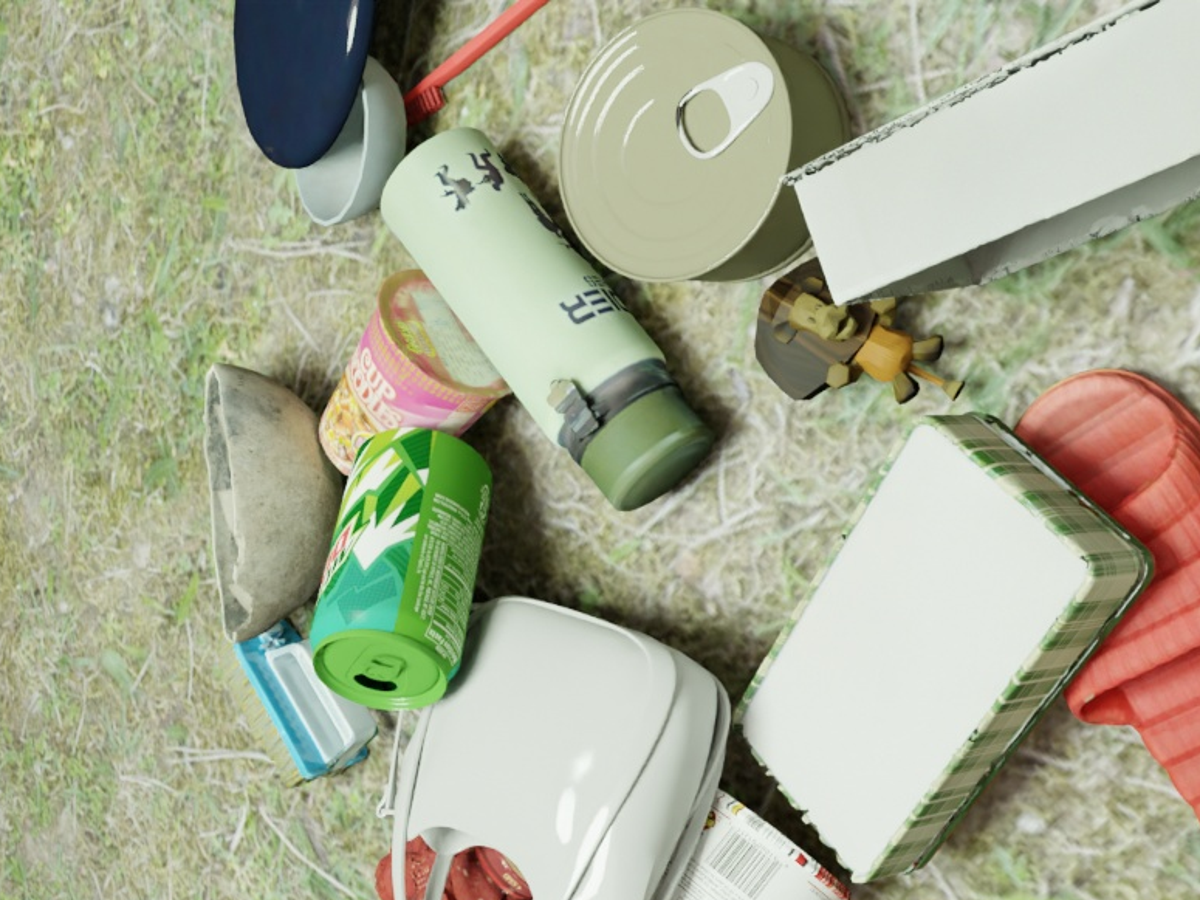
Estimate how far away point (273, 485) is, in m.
0.874
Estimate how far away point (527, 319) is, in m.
0.737
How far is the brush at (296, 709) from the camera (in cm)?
95.8
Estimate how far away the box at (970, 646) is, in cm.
65.0
